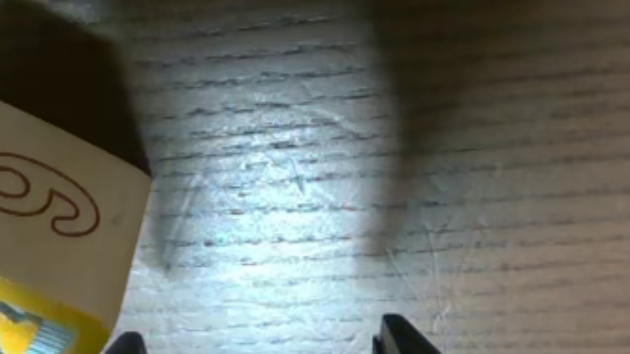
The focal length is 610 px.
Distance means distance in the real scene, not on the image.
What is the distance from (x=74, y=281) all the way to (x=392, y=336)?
0.141 feet

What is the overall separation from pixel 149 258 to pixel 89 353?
0.03 meters

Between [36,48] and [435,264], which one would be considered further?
[435,264]

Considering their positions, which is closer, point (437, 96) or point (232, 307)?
point (437, 96)

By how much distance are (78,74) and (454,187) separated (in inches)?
2.36

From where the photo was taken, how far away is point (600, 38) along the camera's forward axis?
8.7 cm

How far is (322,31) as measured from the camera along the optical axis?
0.08 m

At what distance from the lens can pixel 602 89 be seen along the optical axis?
9.1 centimetres

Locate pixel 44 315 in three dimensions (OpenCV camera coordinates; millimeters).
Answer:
(-32, 16, 69)

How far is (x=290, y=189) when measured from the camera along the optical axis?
0.10 metres

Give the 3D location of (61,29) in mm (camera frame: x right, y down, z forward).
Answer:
(-35, -20, 79)

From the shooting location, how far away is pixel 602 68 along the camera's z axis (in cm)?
8.9

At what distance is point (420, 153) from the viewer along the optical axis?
0.10 metres

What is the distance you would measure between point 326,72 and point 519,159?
34mm

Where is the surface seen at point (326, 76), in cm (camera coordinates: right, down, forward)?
(0.1, -1.4, 8.6)

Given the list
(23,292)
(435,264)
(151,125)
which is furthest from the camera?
(435,264)

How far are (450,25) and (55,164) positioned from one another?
0.188ft

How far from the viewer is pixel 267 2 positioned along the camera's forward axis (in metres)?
0.08

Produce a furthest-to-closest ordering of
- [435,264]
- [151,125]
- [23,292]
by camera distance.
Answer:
[435,264] > [151,125] > [23,292]

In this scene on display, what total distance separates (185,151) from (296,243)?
26 mm

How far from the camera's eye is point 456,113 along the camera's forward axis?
0.09 m

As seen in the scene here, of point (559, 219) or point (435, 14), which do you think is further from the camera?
point (559, 219)

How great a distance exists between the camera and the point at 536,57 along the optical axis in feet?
0.29
